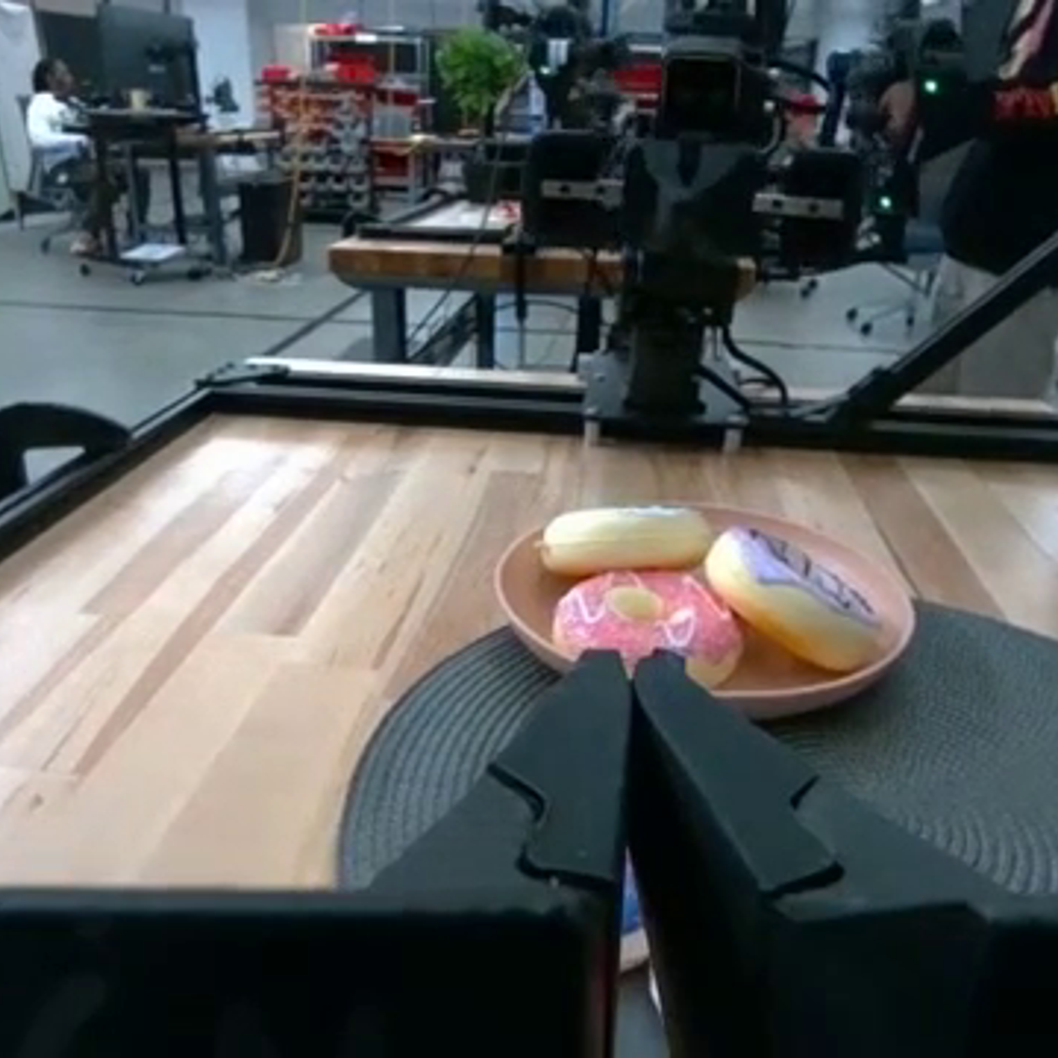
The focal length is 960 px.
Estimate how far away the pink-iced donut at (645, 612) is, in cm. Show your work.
Actual span ~ 7.9 cm
Opposite edges: (561, 599), (742, 639)
Apparent span = sqrt((742 - 561)**2 + (639 - 599)**2) = 185 px
Depth = focal length * actual span / apparent span = 960 * 7.9 / 185 = 41.0 cm
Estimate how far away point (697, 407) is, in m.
0.73
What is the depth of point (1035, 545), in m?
0.58
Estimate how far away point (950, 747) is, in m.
0.38
